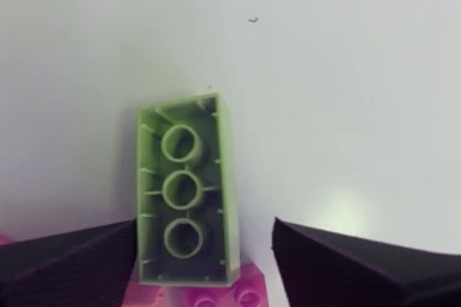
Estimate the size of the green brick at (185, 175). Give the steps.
Physical span ≈ 6.5 cm
Opposite edges: (184, 101), (188, 287)
Span in the image = √((188 - 184)² + (287 - 101)²) = 186 px
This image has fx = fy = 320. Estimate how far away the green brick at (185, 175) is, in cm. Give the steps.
Depth = focal length × physical span / span in the image = 320 × 6.5 / 186 = 11.2 cm
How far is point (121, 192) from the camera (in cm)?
13.1
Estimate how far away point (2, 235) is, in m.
0.125
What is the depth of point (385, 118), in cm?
14.1
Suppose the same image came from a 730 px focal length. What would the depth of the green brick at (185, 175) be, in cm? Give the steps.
Depth = focal length × physical span / span in the image = 730 × 6.5 / 186 = 25.5 cm
